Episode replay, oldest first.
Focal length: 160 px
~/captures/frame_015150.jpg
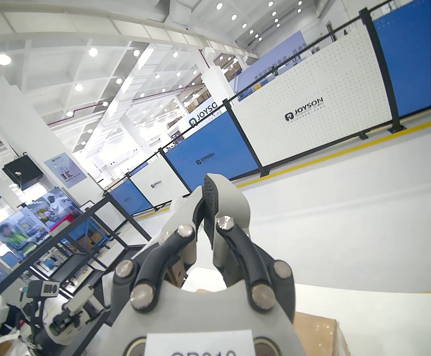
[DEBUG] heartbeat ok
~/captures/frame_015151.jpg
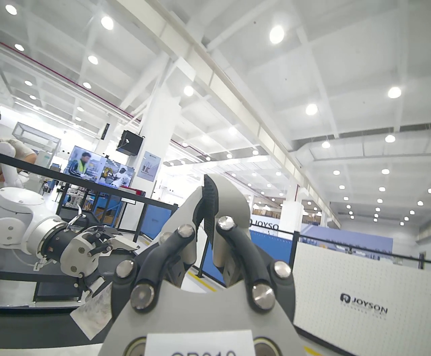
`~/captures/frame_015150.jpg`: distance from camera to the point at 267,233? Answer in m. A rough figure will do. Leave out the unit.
1.4

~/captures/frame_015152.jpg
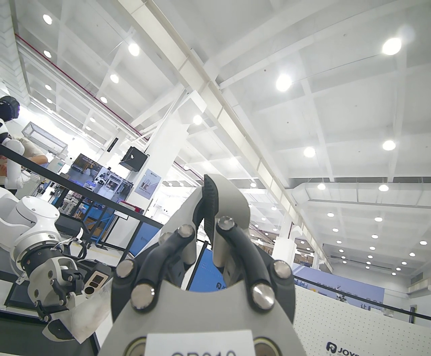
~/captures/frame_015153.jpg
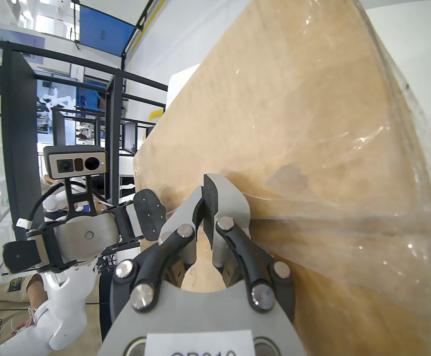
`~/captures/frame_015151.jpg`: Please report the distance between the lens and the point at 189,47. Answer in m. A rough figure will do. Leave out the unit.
2.5

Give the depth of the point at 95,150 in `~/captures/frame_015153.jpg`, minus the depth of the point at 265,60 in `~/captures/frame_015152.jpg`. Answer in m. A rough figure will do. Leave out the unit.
-2.2

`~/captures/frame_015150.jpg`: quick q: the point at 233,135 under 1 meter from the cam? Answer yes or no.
no

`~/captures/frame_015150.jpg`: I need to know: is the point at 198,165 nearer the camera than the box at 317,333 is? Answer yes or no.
no

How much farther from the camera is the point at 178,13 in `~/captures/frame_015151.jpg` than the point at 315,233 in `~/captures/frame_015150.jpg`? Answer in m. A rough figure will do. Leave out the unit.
1.2

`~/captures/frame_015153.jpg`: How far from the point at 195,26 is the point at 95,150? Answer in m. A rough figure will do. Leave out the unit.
1.9

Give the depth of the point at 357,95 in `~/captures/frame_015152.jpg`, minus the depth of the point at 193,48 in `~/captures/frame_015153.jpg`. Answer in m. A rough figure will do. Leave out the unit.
0.9

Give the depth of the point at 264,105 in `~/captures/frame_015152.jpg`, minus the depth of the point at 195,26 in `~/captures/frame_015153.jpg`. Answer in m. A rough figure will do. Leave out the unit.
1.8

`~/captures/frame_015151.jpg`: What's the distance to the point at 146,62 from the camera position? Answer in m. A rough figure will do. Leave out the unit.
3.2

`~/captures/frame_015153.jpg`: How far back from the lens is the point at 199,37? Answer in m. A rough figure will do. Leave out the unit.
1.4

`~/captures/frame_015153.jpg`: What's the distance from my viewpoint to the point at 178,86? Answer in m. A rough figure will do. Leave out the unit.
0.5

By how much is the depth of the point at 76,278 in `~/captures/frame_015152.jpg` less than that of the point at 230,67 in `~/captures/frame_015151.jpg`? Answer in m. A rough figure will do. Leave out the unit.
2.8

